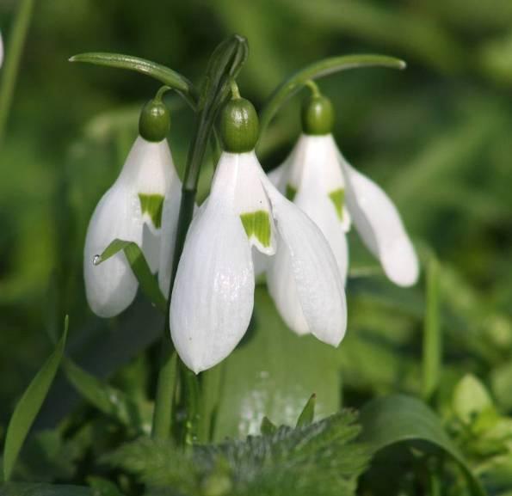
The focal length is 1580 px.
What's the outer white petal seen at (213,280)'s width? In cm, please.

0.8 centimeters.

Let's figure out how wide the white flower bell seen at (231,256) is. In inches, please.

0.6 inches.

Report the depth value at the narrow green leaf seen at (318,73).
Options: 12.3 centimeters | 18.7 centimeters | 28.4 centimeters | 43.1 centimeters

18.7 centimeters

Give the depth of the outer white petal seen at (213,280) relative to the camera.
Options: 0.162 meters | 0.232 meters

0.162 meters

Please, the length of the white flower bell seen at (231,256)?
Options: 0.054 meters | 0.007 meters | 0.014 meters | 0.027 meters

0.027 meters

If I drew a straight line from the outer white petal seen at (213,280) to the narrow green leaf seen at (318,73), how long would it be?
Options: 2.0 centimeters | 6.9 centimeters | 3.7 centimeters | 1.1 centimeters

3.7 centimeters

